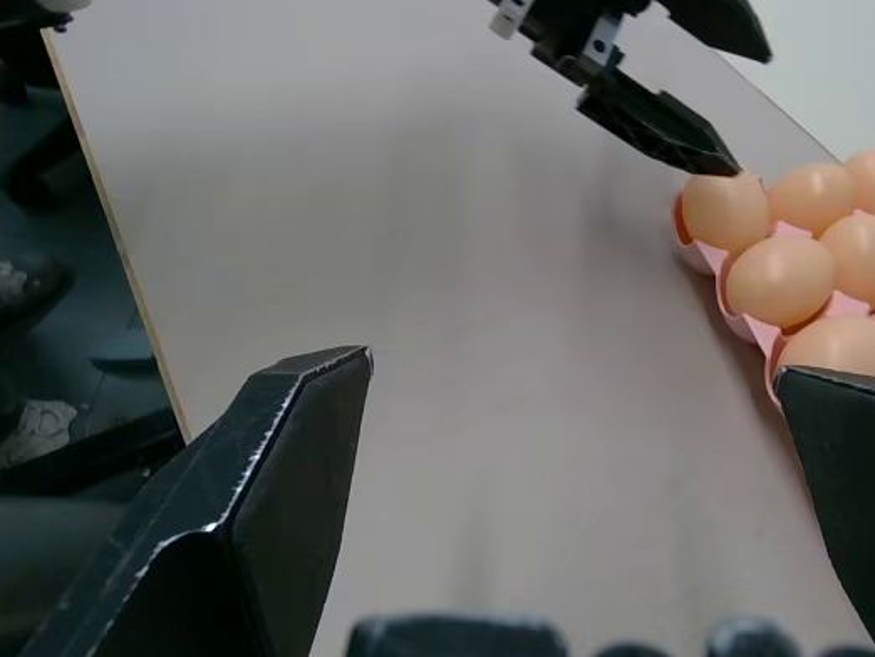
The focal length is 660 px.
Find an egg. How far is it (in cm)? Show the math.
Location: (780, 280)
Edges: (726, 280), (833, 280)
Size in pixels = 833 − 726 = 107 px
Physical size ≈ 4.7 cm
Depth = focal length × physical size / size in pixels = 660 × 4.7 / 107 = 29.0 cm
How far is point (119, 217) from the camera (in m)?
0.30
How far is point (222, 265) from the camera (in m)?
0.30
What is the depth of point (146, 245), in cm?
29.6
